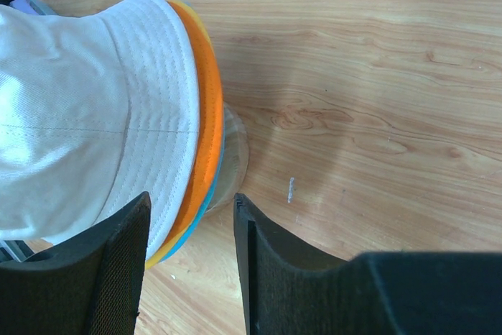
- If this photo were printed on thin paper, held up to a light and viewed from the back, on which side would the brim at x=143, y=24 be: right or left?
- Right
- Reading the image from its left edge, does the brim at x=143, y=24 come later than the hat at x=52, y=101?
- Yes
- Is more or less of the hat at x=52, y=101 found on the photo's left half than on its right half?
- More
